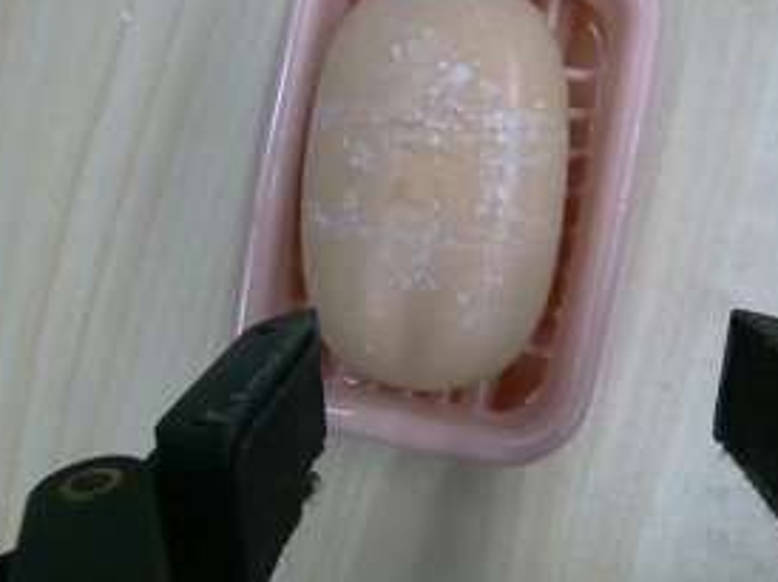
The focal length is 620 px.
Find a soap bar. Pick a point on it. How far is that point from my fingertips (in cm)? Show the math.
Where the fingertips would meet: at (521, 353), depth ≈ 11.4 cm
Soap bar: at (435, 143), depth ≈ 12.5 cm
Forward = object depth - fingertip depth = 12.5 - 11.4 = 1.1 cm
Right of the fingertips ≈ -1.6 cm
Down from the fingertips ≈ -4.2 cm
Total distance = √(forward² + right² + down²) = √(1.1² + (-1.6)² + (-4.2)²) = 4.6 cm
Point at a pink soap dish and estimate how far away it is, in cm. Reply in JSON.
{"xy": [501, 421], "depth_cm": 14.2}
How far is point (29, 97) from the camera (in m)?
0.18
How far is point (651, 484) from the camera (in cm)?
16.9
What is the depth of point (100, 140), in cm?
17.6
